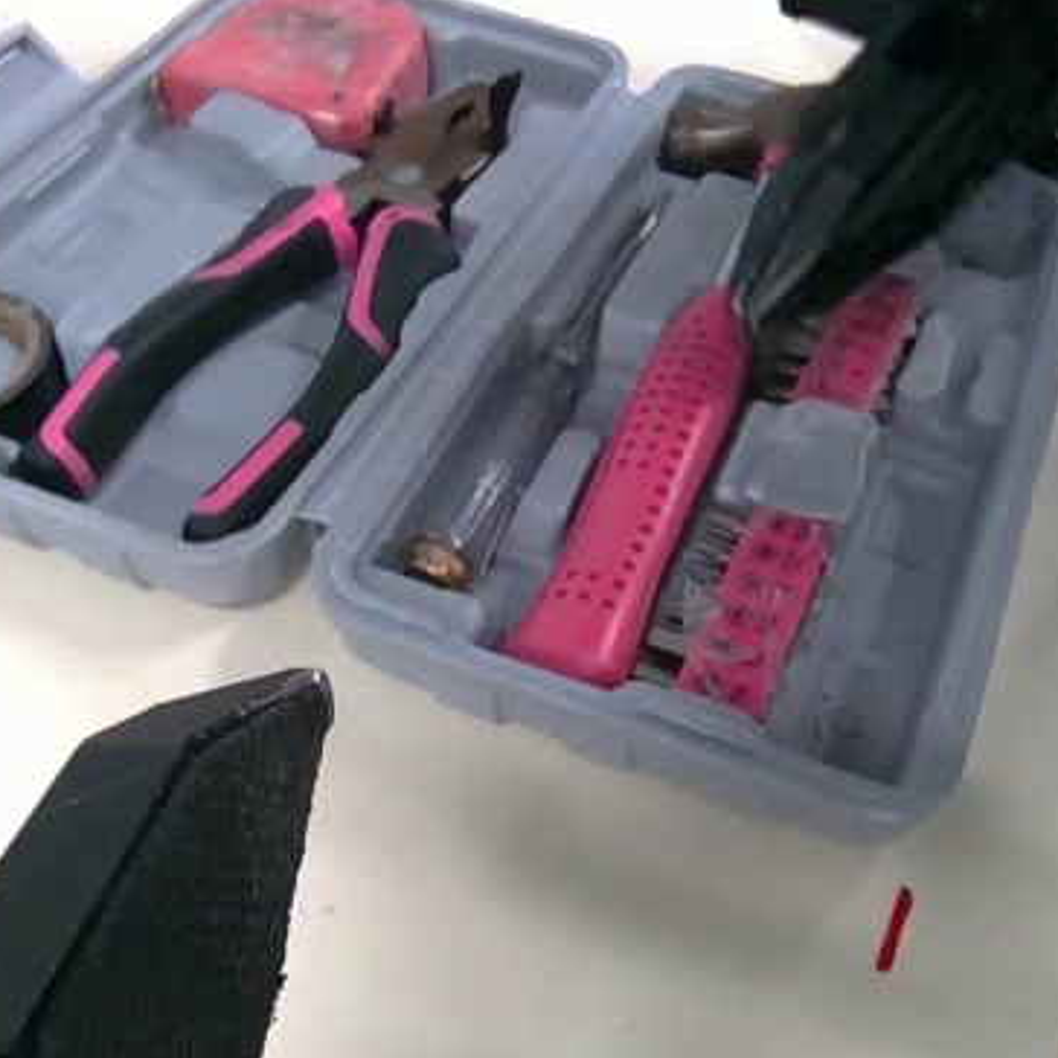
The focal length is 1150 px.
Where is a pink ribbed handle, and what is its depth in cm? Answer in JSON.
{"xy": [629, 492], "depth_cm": 22.4}
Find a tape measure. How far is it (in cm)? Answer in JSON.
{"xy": [324, 47], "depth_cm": 30.1}
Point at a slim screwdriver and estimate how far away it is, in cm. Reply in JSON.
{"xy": [544, 422], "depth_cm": 24.1}
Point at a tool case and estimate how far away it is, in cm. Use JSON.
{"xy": [556, 684], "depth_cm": 19.3}
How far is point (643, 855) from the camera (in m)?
0.199
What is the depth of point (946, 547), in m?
0.235
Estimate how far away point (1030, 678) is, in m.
0.228
